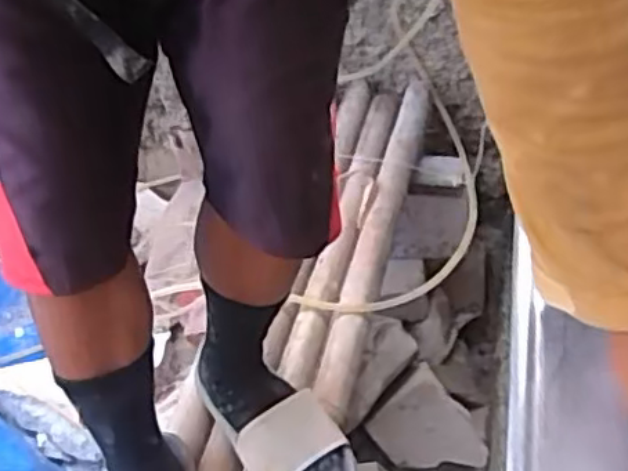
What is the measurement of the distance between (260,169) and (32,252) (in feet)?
0.61

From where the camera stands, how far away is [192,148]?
1545mm

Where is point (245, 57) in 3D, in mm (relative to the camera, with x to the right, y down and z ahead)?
(-51, -130, 575)

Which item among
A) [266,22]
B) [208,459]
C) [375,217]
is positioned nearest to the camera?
[266,22]

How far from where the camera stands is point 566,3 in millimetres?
335

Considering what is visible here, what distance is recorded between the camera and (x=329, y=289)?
42.00 inches

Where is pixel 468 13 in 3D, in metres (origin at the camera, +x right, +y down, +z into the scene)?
(0.068, -0.100, 0.362)

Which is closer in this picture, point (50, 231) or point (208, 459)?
point (50, 231)

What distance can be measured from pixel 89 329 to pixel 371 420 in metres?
0.62

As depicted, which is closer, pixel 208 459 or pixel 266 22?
pixel 266 22

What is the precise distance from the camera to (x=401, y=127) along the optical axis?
1270 mm

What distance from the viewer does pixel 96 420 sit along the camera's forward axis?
0.72 meters

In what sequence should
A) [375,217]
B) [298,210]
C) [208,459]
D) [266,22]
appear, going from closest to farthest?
[266,22] → [298,210] → [208,459] → [375,217]

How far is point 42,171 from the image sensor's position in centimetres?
55.5

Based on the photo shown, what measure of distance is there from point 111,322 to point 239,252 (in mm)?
132

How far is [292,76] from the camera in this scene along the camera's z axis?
0.59 metres

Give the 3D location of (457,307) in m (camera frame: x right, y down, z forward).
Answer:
(0.249, 0.126, 1.441)

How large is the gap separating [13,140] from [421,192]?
809 millimetres

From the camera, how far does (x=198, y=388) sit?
3.113ft

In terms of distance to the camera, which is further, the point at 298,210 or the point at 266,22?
the point at 298,210

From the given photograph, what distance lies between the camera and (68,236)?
1.887 feet

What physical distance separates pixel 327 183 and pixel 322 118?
2.06 inches

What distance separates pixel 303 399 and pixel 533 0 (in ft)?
1.99
